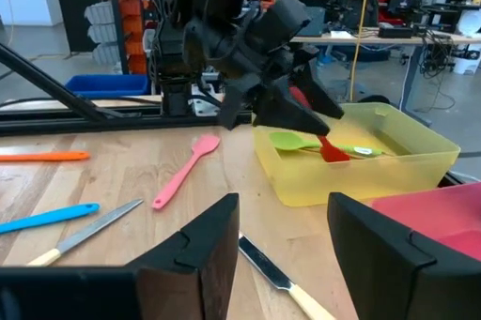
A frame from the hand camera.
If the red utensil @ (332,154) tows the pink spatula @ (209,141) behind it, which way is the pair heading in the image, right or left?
right
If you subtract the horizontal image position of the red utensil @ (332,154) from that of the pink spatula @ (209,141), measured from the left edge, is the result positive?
no
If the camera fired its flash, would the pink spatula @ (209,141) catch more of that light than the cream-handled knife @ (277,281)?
no
